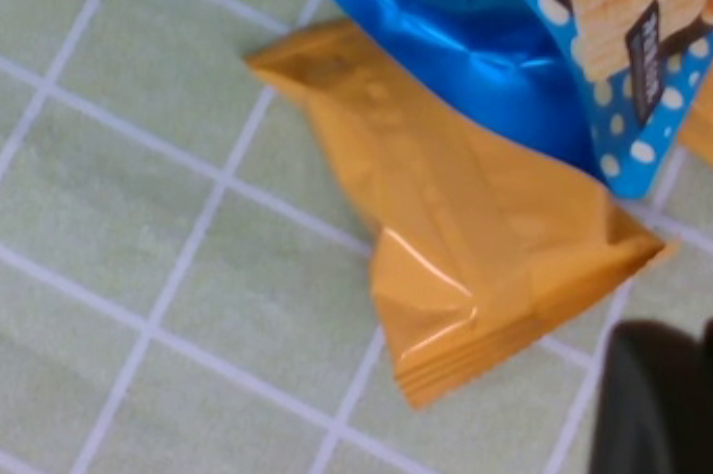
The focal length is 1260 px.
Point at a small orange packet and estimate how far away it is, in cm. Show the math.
Location: (500, 241)
Opposite edges: (388, 57), (542, 332)
Apparent size = sqrt((542 - 388)^2 + (332 - 57)^2) = 315 px
Real size: about 7.0 cm
Depth = focal length * real size / apparent size = 1260 * 7.0 / 315 = 28.0 cm
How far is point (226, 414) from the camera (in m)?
0.294
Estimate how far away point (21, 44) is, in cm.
30.8
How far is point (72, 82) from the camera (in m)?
0.308
